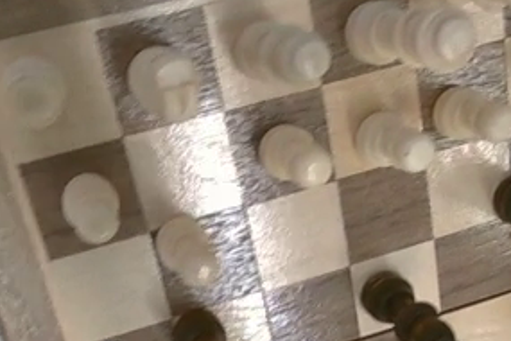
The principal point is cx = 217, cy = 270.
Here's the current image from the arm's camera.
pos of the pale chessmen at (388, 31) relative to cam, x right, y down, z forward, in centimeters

(4.6, -6.4, 18.7)

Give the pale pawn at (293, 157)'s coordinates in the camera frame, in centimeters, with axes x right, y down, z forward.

(2.1, -3.1, 19.4)

